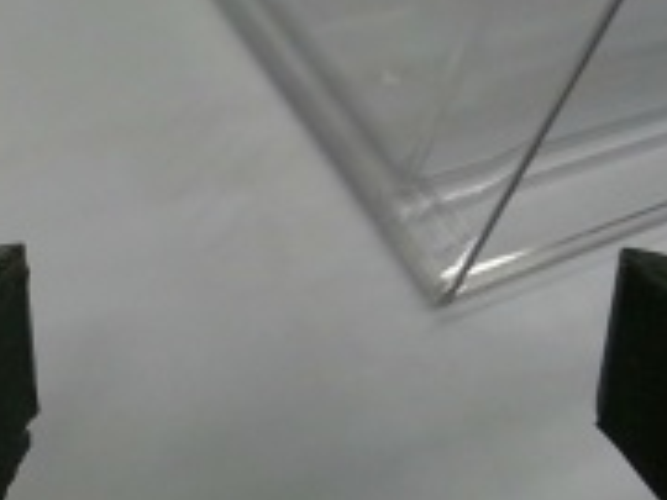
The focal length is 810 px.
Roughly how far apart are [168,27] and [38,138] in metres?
0.049

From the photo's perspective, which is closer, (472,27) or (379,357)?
(379,357)

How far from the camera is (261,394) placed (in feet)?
0.462

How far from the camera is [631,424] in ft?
0.315

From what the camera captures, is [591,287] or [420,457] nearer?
[420,457]

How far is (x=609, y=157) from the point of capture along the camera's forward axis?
0.658 feet

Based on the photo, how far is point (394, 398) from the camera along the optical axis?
147 mm

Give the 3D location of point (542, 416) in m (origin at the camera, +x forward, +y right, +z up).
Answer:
(0.152, 0.037, -0.030)

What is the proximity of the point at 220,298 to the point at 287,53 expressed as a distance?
0.235ft

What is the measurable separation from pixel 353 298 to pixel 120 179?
2.11 inches

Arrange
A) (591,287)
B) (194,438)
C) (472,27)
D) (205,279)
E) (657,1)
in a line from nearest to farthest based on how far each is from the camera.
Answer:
(194,438), (205,279), (591,287), (472,27), (657,1)

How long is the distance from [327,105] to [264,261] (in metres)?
0.048

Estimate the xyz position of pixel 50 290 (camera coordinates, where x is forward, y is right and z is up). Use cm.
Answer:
(14.4, -5.2, -0.8)

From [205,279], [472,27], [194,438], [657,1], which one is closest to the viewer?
[194,438]

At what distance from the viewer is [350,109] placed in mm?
190

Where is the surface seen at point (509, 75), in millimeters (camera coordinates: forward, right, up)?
(212, 44, 45)

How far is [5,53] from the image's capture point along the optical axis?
0.584 feet

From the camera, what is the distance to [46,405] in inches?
5.12

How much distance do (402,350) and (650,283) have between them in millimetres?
66

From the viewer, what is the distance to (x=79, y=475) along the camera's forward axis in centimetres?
12.4

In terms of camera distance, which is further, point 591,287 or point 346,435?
point 591,287

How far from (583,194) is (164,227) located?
96 millimetres

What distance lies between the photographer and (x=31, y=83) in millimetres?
174
